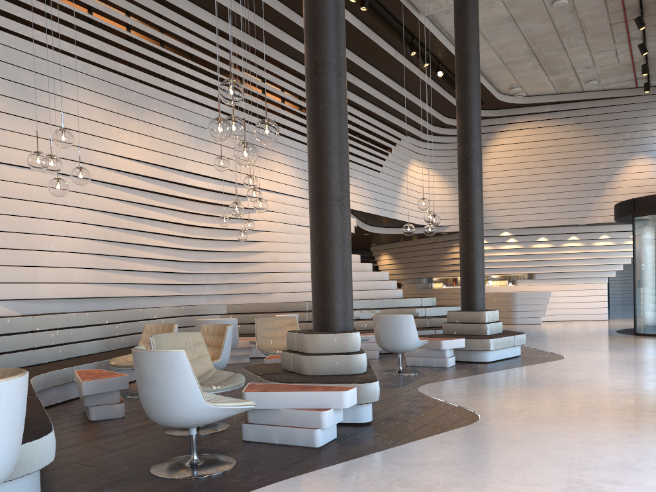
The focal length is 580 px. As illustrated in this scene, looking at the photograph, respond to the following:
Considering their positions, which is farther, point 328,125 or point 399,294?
point 399,294

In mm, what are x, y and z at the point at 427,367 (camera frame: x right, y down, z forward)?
(1371, 1658, 7884)

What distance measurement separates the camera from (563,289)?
56.7 ft

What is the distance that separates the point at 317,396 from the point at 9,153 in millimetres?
4520

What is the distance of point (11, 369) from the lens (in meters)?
2.58

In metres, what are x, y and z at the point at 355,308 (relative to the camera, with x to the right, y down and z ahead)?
(0.49, 1.13, 10.55)

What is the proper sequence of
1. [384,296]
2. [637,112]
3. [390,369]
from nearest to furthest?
[390,369]
[384,296]
[637,112]

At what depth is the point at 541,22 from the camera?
11.8 metres

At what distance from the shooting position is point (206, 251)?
9.81m

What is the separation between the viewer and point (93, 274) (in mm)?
7227

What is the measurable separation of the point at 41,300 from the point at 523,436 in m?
5.35

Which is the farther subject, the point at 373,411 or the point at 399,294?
the point at 399,294

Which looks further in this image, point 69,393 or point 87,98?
point 87,98

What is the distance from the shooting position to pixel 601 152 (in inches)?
628

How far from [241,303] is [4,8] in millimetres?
5421

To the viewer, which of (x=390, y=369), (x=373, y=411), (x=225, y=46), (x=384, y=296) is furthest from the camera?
(x=384, y=296)

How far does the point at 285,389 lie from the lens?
417 cm

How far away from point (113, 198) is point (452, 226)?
1132 cm

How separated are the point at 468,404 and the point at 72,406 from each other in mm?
3856

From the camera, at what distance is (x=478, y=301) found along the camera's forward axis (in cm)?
892

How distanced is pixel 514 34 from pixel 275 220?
20.7 feet

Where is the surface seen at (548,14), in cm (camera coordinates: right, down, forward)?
(413, -431, 1145)

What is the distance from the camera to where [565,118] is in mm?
16228
